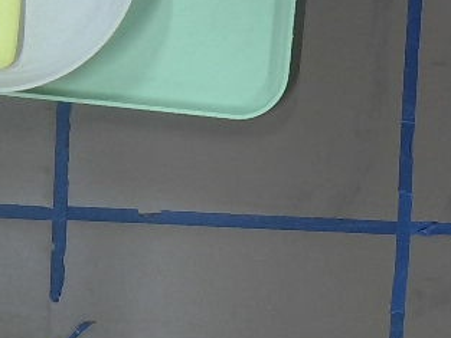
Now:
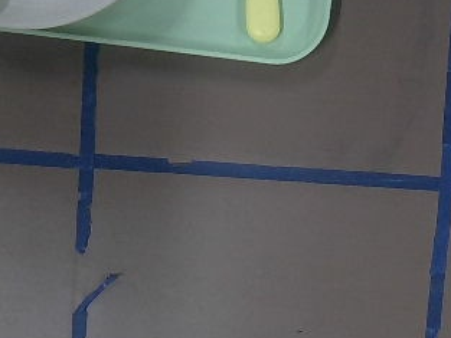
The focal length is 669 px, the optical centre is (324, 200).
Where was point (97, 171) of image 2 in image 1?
[69, 222]
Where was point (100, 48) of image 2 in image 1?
[72, 106]
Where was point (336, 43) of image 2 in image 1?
[296, 98]
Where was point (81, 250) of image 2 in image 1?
[55, 299]
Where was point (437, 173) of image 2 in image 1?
[394, 218]
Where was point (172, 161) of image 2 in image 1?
[142, 212]
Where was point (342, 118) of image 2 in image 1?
[303, 168]
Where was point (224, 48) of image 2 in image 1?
[189, 103]
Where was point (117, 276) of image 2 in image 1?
[90, 323]
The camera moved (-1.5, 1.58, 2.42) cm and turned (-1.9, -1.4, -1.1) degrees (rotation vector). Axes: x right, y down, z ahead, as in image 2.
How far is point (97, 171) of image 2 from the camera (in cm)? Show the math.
Match in image 1: (69, 222)
Lens distortion: small
Without the rotation = (69, 222) rotated by (1.9, 1.4, 1.1) degrees = (87, 195)
Parallax in y = 195 - 171 = 24 px
Pixels from centre = 195 - 200 = -5 px
Depth = (focal length · move down - pixels from centre · move ahead) / parallax = (669 · 1.58 - (-5) · 2.42) / 24 = (1057.02 - (-12.1)) / 24 = 1069.12 / 24 = 44.5 cm
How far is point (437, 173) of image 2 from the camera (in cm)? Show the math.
Match in image 1: (394, 218)
Lens distortion: small
Without the rotation = (394, 218) rotated by (1.9, 1.4, 1.1) degrees = (410, 197)
Parallax in x = 410 - 437 = -27 px
Pixels from centre = 410 - 324 = 86 px
Depth = (focal length · move right - pixels from centre · move ahead) / parallax = (669 · (-1.5) - 86 · 2.42) / (-27) = (-1003.5 - 208.12) / (-27) = -1211.62 / (-27) = 44.9 cm
